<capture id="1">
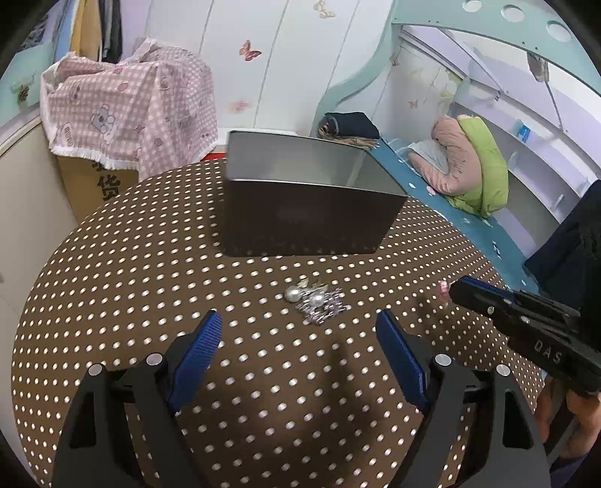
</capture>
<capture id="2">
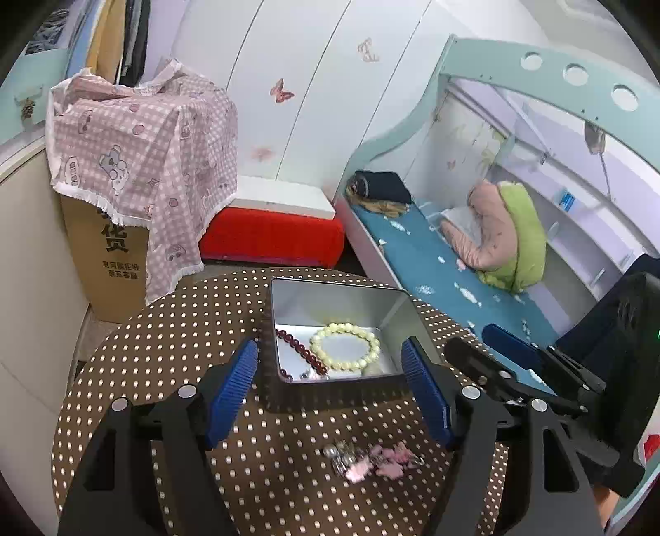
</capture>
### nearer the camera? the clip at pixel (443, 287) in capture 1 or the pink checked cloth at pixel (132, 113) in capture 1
the clip

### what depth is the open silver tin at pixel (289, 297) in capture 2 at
9.0 inches

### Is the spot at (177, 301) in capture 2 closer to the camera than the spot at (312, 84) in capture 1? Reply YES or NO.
YES

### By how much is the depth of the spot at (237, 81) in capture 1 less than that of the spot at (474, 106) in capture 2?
8.3 inches

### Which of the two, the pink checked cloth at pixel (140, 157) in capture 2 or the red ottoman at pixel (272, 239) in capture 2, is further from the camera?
the red ottoman

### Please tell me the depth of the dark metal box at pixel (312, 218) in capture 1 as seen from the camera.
6.6 inches

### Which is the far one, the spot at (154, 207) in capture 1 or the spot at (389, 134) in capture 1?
the spot at (389, 134) in capture 1

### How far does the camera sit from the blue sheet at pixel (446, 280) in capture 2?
42.6 inches

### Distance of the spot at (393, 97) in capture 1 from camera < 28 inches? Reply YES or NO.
NO

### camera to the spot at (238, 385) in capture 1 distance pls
4.5 inches

